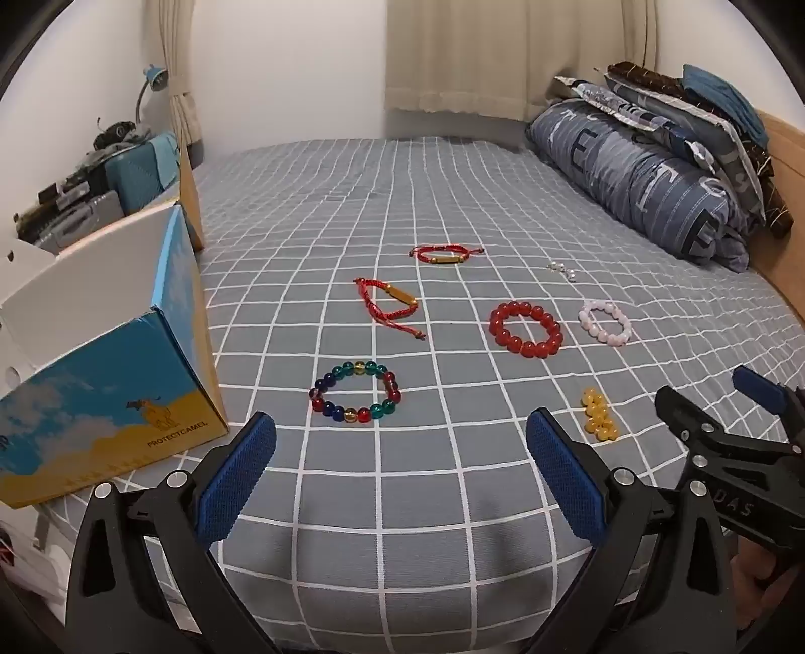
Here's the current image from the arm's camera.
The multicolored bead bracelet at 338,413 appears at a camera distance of two hundred ten millimetres.
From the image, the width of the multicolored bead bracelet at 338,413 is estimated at sixty-eight millimetres.
